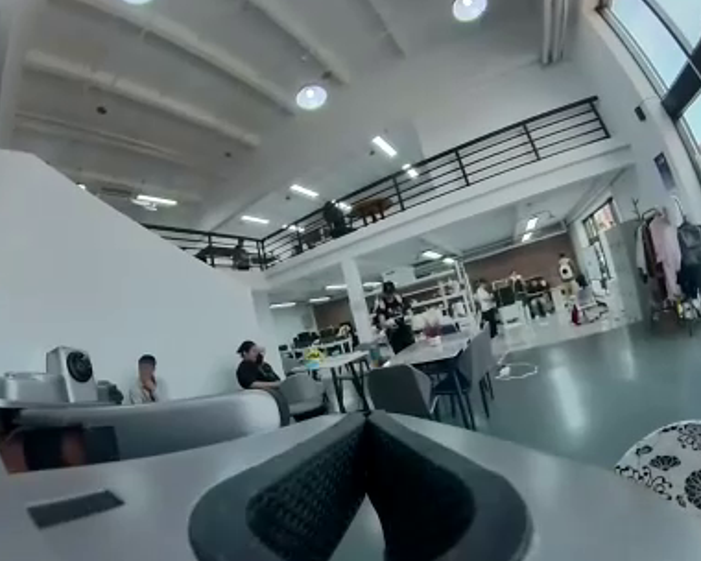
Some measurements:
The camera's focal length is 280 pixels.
Query: Say the depth of point (285,135). Give it in feet. Roughly is fine.
Result: Roughly 21 feet.
Query: what is distance between point (285,135) and point (602,274)
Give it in feet. Roughly is fine.
Result: Just about 29 feet.
Query: Compute the depth of point (511,355) in camera coordinates. Give it in feet. Roughly is fine.
Result: Close to 13 feet.
